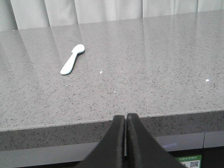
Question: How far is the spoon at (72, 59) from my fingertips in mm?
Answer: approx. 373 millimeters

